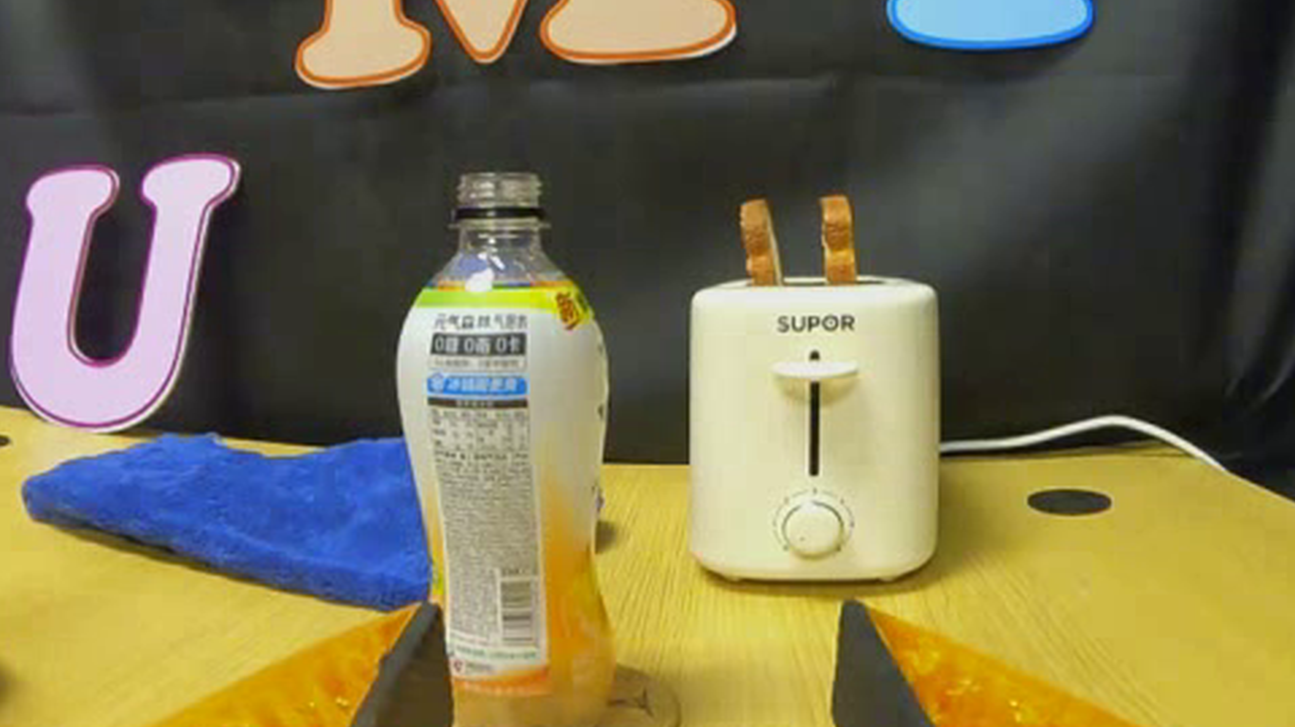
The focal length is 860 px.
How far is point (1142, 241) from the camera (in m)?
0.599
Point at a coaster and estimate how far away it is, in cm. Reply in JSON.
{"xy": [642, 722], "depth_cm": 27.1}
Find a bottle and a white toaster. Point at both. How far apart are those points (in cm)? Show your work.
Bottle: pixel (498, 344), depth ≈ 23.1 cm
White toaster: pixel (809, 433), depth ≈ 39.8 cm
Difference in the image plane ≈ 13.5 cm
Depth difference = 39.8 − 23.1 = 16.7 cm
Straight-line distance = √(difference in the image plane² + depth difference²) = √(13.5² + 16.7²) = 21.5 cm
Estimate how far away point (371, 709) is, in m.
0.099
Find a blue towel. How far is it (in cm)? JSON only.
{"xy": [293, 520], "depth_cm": 42.2}
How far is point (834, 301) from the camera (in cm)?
39.9
